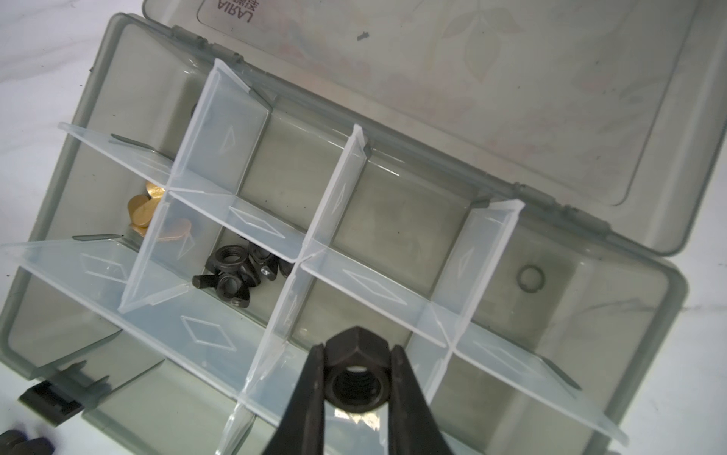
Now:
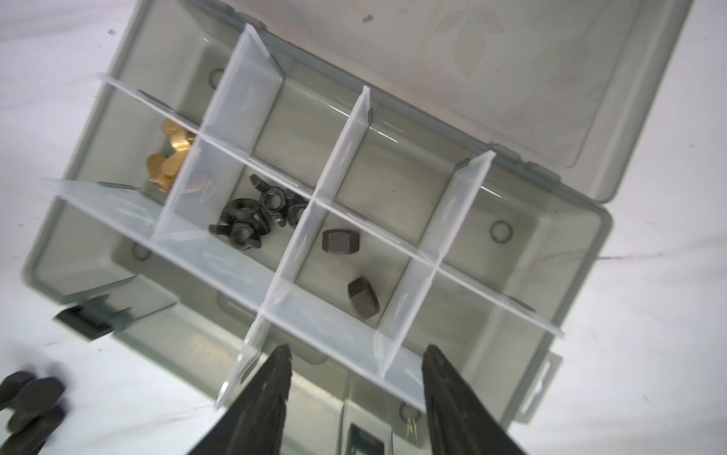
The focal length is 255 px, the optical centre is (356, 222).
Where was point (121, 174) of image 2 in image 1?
[100, 224]
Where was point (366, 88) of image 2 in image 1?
[357, 127]
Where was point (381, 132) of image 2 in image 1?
[382, 165]
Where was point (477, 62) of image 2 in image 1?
[493, 78]
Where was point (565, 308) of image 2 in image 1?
[624, 397]
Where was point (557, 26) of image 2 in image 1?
[591, 28]
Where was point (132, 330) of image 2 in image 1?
[107, 406]
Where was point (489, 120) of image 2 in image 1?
[511, 145]
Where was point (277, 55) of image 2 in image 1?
[258, 87]
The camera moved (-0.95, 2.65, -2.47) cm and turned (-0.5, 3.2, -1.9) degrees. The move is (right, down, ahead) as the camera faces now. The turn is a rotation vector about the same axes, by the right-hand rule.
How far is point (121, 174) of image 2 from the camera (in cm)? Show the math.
Match in image 1: (100, 224)
Lens distortion: small
With the camera's turn undone = (100, 224) rotated by (0.5, -3.2, 1.9) degrees = (70, 213)
Shift in x = 70 − 121 = -51 px
Pixels from centre = 70 − 356 = -286 px
Depth = (focal length × move right − pixels from centre × move ahead) ÷ shift = (255 × (-0.95) − (-286) × (-2.47)) ÷ (-51) = (-242.25 − 706.42) ÷ (-51) = -948.67 ÷ (-51) = 18.6 cm
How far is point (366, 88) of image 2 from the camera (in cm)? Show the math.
Match in image 1: (357, 127)
Lens distortion: small, but non-square pixels can throw off triangulation
Estimated depth ≈ 13.4 cm
